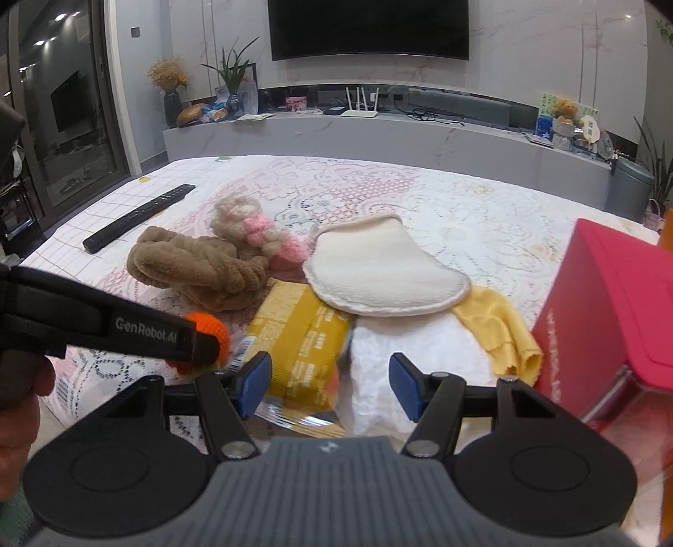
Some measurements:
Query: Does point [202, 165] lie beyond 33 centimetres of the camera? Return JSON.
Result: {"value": true}
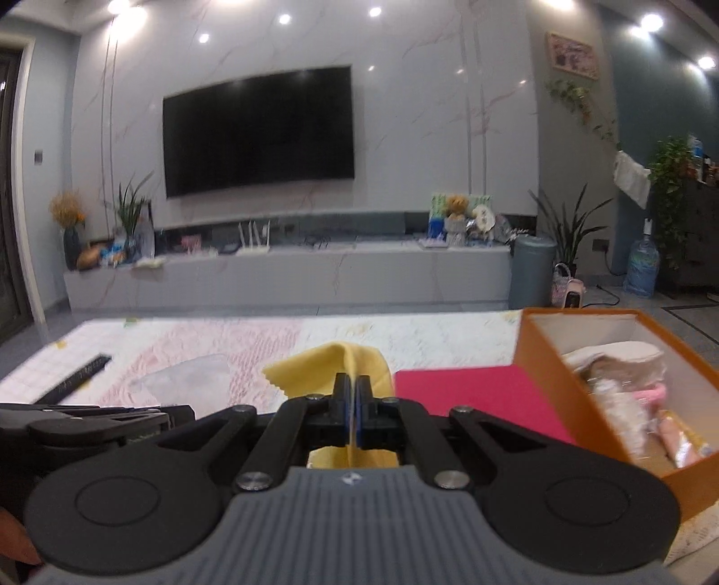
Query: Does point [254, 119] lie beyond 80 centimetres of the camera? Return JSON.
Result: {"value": true}
